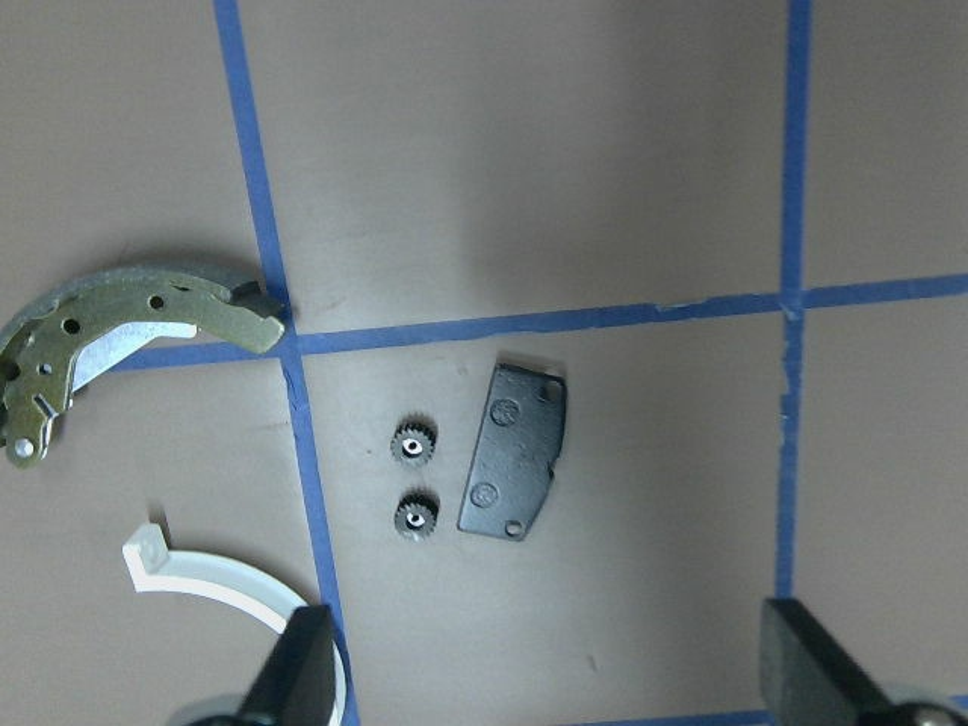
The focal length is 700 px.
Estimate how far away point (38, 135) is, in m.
0.311
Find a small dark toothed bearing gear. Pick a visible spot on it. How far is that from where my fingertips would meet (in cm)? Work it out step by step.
Where the fingertips would meet: at (542, 617), depth ~ 16.0 cm
Small dark toothed bearing gear: at (415, 439), depth ~ 34.4 cm
Forward = object depth - fingertip depth = 34.4 - 16.0 = 18.4 cm
Right of the fingertips ~ -4.8 cm
Down from the fingertips ~ -2.1 cm
Distance = sqrt(forward**2 + right**2 + down**2) = sqrt(18.4**2 + (-4.8)**2 + (-2.1)**2) = 19.1 cm
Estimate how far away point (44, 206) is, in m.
0.320
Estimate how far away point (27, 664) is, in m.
0.390
